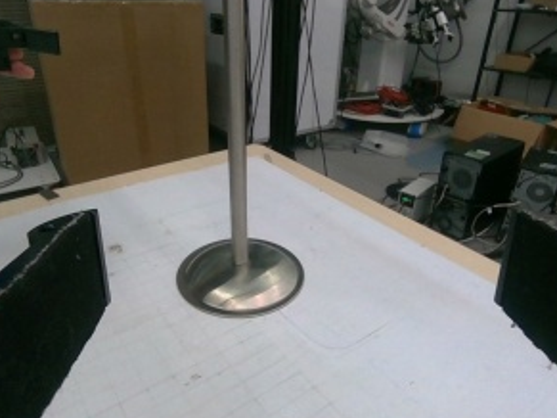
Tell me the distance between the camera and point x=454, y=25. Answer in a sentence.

The camera sees point x=454, y=25 at a depth of 350.0 cm.

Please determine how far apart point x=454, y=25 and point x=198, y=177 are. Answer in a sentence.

The actual distance between point x=454, y=25 and point x=198, y=177 is close to 351.5 cm.

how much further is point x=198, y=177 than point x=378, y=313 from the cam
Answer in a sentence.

Point x=198, y=177 is more remote from the camera than point x=378, y=313 by 28.8 cm.

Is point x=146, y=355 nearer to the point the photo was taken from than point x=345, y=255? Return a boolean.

True

